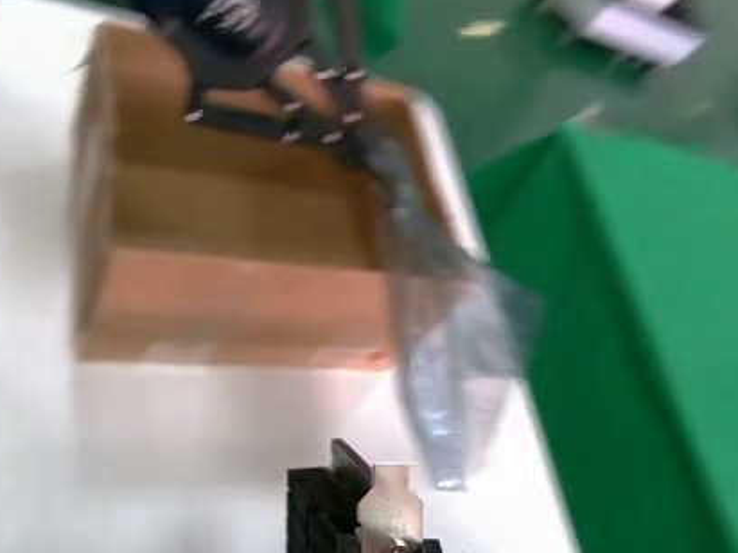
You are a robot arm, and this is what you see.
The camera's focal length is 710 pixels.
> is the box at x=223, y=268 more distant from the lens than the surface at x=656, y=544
No
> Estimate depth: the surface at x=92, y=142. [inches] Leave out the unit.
22.9
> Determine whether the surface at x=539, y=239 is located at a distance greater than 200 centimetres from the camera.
No
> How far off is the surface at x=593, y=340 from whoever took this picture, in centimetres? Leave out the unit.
109.3
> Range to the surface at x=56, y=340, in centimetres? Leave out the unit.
56.4
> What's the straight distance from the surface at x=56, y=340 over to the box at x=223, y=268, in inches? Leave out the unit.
7.0
